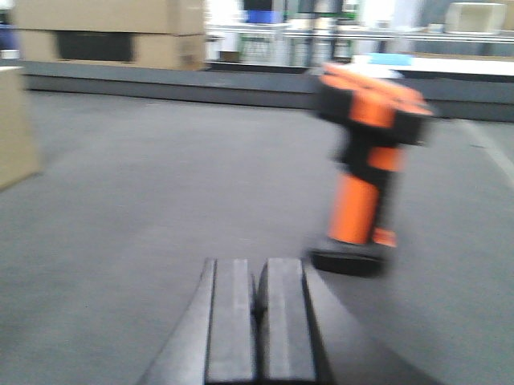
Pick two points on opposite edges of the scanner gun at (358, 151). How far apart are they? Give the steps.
True size ≈ 17.8 cm
Opposite edges: (324, 270), (380, 79)
Size in pixels = √((380 − 324)² + (270 − 79)²) = 199 px
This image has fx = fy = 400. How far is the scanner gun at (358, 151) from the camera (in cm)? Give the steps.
Depth = focal length × true size ÷ size in pixels = 400 × 17.8 ÷ 199 = 35.8 cm
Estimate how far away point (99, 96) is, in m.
1.093
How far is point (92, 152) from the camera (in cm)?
67.4
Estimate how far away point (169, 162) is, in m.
0.636
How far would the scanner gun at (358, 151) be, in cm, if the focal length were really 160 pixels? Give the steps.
Depth = focal length × true size ÷ size in pixels = 160 × 17.8 ÷ 199 = 14.3 cm
